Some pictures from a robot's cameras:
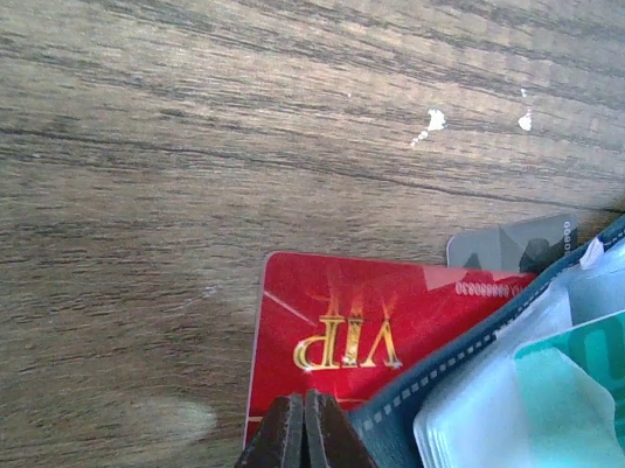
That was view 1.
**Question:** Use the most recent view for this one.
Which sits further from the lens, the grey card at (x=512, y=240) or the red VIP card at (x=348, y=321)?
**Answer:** The grey card

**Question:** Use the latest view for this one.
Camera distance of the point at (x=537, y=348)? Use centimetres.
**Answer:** 10.6 cm

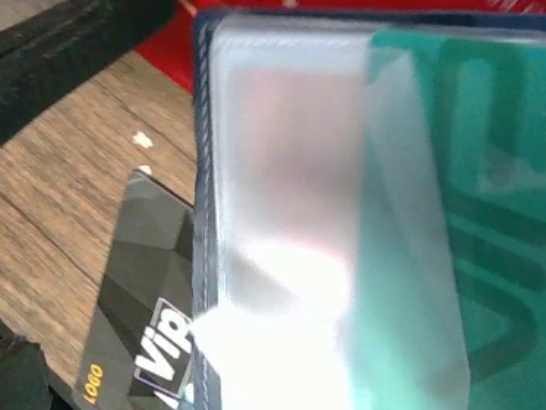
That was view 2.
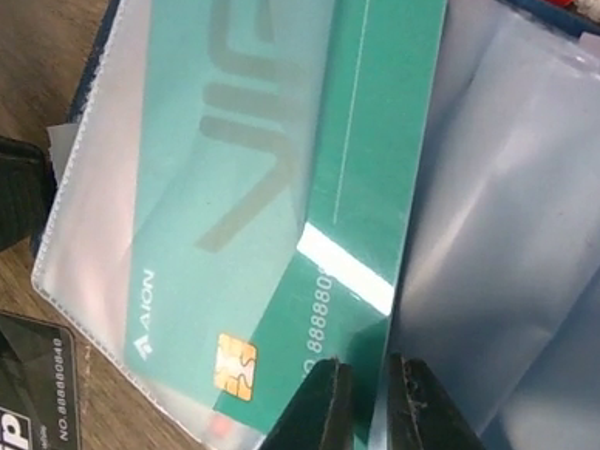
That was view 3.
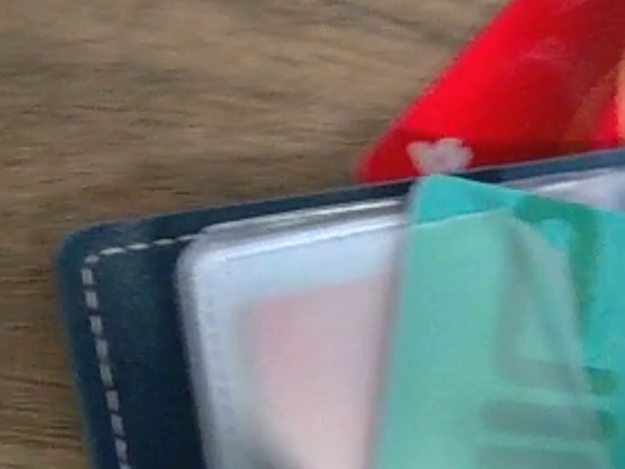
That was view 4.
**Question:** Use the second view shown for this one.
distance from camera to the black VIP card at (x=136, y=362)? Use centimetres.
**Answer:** 16.2 cm

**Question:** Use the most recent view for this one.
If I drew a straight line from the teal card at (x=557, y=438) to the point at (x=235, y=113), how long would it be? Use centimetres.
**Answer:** 5.8 cm

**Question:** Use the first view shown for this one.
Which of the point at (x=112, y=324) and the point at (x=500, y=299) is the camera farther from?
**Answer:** The point at (x=500, y=299)

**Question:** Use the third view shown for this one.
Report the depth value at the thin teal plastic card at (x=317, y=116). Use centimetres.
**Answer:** 9.2 cm

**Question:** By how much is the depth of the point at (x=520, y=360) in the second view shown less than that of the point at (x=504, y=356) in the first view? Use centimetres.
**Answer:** 3.2 cm

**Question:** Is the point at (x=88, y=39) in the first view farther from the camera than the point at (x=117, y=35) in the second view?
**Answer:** No

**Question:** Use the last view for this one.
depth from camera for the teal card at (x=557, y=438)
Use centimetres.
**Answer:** 10.9 cm

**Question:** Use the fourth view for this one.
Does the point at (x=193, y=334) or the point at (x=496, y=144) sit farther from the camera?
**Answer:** The point at (x=496, y=144)

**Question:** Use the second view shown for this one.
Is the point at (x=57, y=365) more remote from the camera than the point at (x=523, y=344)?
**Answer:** Yes

